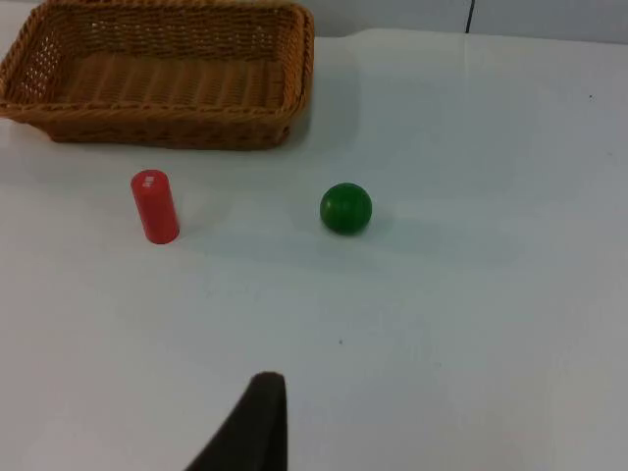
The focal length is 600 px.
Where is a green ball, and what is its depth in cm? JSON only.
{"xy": [344, 208], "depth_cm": 49.2}
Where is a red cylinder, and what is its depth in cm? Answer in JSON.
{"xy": [156, 206], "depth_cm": 47.7}
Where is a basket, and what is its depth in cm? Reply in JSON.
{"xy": [156, 128], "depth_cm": 56.1}
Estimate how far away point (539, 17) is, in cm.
71.5
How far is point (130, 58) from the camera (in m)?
0.689
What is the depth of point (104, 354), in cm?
44.0
